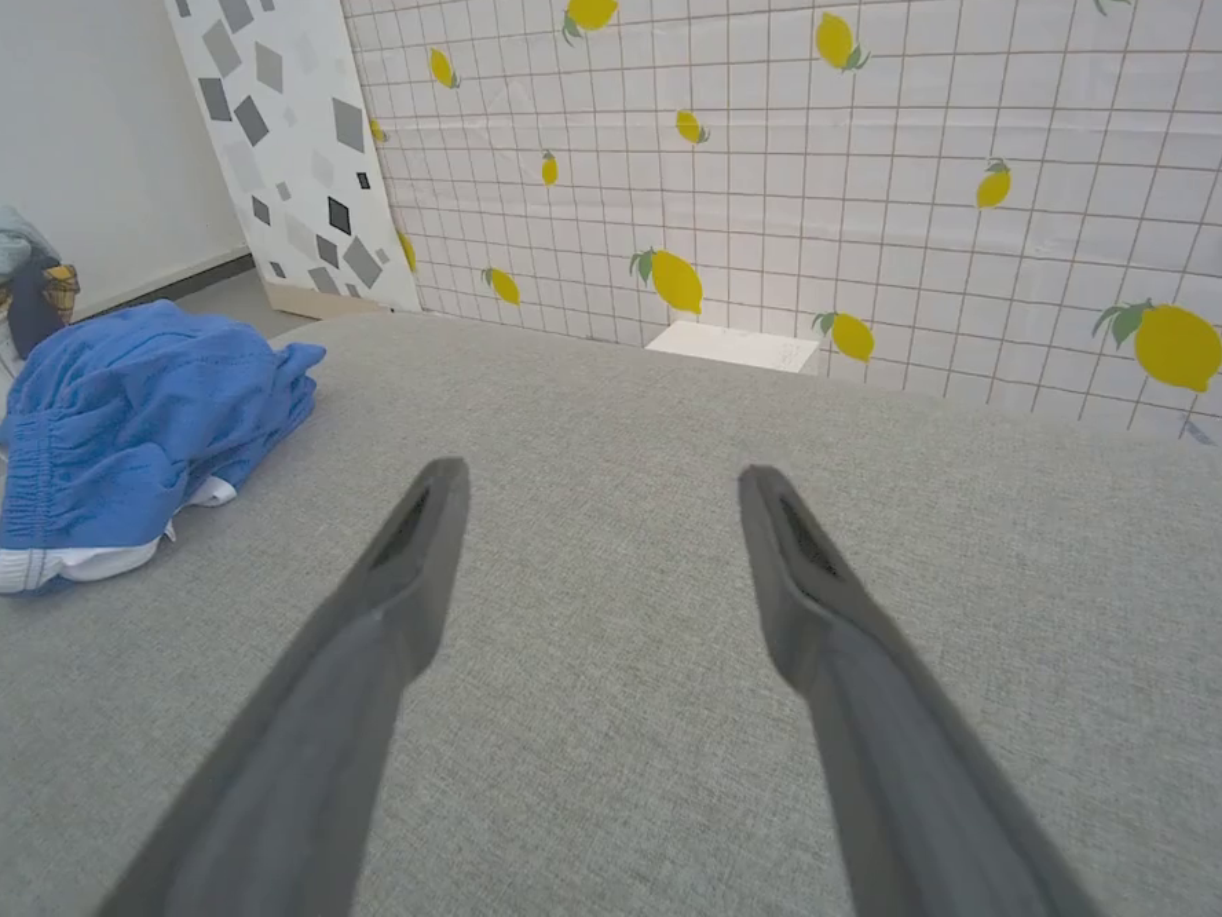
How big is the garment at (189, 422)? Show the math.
Real size ≈ 15.4 cm
Opposite edges: (9, 470), (312, 390)
Size in the image = sqrt((312 - 9)^2 + (470 - 390)^2) = 313 px
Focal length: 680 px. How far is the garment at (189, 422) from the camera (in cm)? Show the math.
Depth = focal length * real size / size in the image = 680 * 15.4 / 313 = 33.5 cm
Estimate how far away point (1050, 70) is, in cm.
63.9
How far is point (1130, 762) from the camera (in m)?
0.189
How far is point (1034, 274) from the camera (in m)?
0.728
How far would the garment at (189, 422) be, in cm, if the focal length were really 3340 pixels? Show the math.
Depth = focal length * real size / size in the image = 3340 * 15.4 / 313 = 164.3 cm
